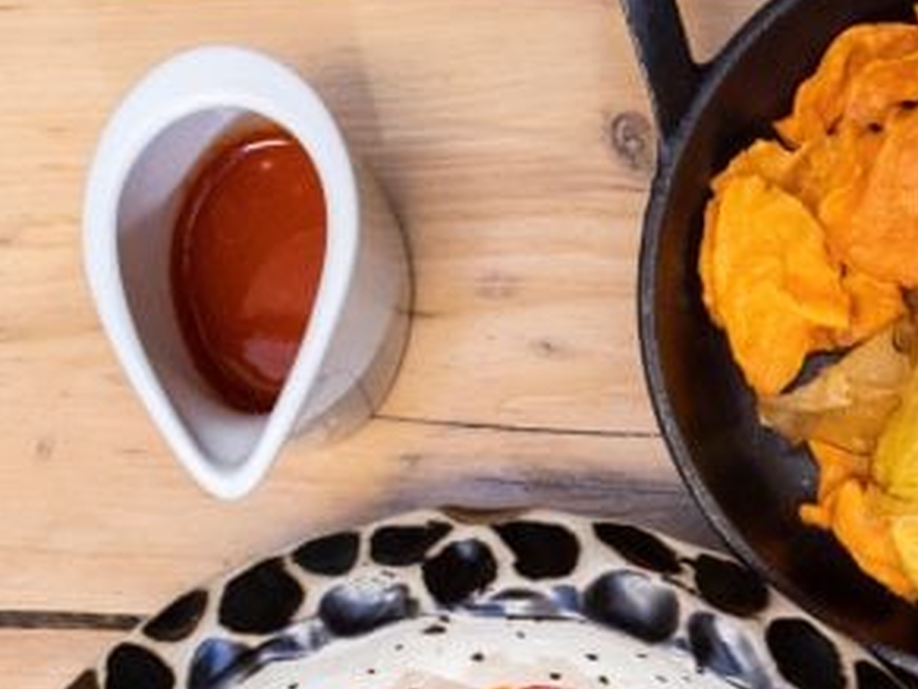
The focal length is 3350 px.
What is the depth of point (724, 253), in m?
0.602
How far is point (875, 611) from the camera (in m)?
0.616
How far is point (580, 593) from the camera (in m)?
0.615
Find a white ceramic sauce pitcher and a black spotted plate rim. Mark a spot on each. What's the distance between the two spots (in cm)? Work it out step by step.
White ceramic sauce pitcher: at (143, 262), depth ≈ 60.6 cm
Black spotted plate rim: at (306, 627), depth ≈ 61.7 cm
Difference across the image ≈ 7.1 cm
Depth difference = 61.7 - 60.6 = 1.1 cm
Distance = sqrt(difference across the image^2 + depth difference^2) = sqrt(7.1^2 + 1.1^2) = 7.2 cm
